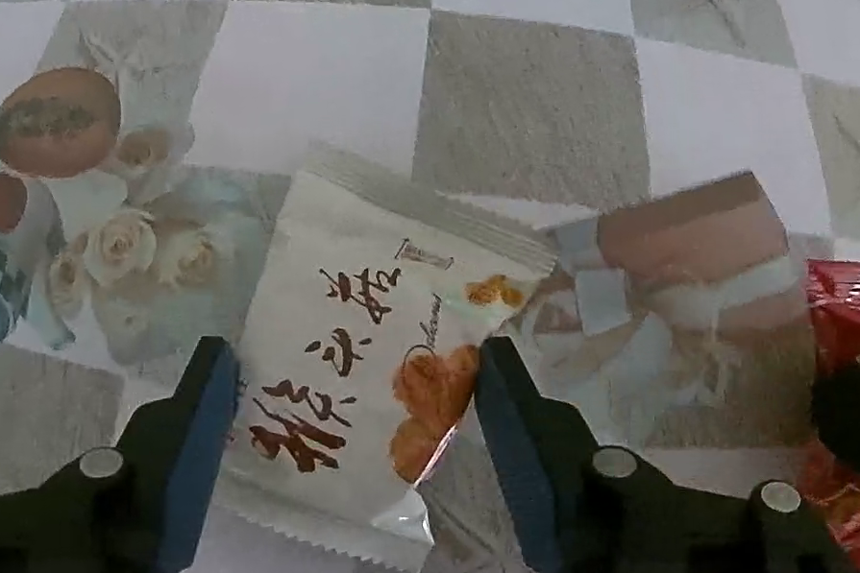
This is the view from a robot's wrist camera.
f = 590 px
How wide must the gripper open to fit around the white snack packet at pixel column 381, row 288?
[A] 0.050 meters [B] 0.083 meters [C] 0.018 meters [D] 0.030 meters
[A]

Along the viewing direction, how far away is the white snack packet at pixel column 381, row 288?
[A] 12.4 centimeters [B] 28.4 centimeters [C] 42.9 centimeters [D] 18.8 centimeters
[A]

